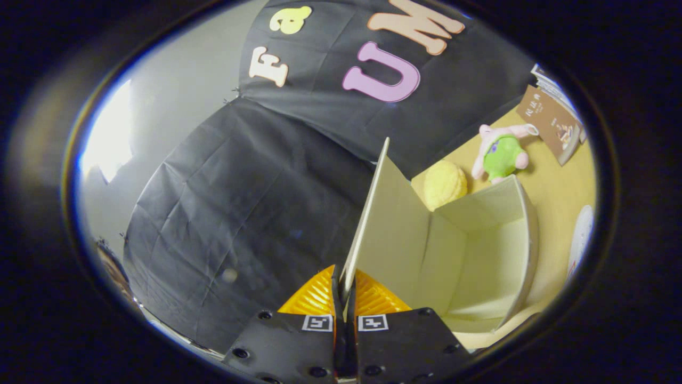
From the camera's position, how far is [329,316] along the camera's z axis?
6.7 centimetres

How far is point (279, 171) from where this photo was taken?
0.811 metres

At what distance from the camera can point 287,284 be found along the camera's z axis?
0.629 m

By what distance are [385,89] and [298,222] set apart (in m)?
0.793

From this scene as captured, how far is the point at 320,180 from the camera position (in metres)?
0.853

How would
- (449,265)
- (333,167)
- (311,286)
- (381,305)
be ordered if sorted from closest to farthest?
(381,305) < (311,286) < (449,265) < (333,167)

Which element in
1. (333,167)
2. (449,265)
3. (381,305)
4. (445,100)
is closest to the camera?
(381,305)

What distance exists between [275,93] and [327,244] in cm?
105.3

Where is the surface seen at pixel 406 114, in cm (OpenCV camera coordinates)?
(28.5, -44.6, 69.0)

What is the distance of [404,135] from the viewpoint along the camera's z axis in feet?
2.568

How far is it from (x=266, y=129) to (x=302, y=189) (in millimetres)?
500

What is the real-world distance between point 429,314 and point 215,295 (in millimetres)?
865

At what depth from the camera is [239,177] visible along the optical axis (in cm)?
74.1

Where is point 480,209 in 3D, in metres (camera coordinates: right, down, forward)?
(0.277, 0.026, 0.277)

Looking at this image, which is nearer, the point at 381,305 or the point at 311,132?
the point at 381,305

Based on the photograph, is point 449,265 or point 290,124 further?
point 290,124

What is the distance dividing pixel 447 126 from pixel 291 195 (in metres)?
0.815

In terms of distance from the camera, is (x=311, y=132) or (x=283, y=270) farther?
(x=311, y=132)

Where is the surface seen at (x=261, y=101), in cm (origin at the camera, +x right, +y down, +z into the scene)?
(-56.9, -76.7, 91.9)

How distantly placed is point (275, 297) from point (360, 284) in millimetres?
700

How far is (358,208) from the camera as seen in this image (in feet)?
2.804

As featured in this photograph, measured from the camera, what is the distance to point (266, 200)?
74.0 cm

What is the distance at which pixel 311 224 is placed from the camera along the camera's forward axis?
760mm
